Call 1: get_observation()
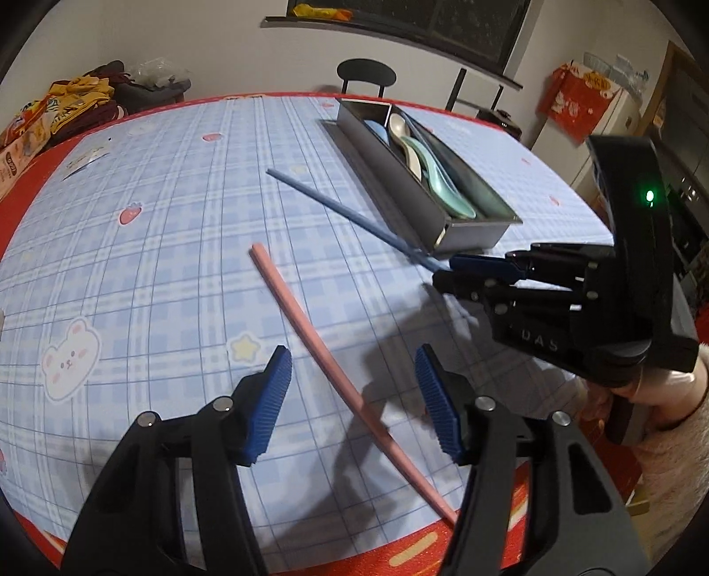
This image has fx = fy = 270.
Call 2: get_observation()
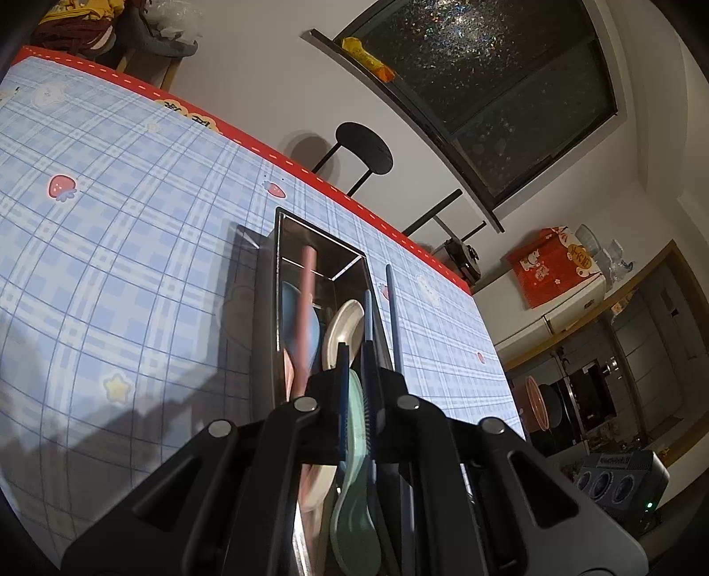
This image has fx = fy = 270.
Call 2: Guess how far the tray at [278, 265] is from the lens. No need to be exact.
roughly 165 mm
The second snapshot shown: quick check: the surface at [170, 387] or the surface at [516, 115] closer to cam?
the surface at [170, 387]
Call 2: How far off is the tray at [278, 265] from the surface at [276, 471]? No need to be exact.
roughly 129 mm
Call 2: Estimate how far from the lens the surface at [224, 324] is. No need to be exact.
roughly 159 mm
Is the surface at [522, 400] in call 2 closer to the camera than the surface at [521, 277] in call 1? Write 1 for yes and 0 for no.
0
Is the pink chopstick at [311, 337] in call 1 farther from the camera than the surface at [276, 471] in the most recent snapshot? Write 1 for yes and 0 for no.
1
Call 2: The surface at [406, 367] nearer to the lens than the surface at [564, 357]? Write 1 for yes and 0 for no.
1
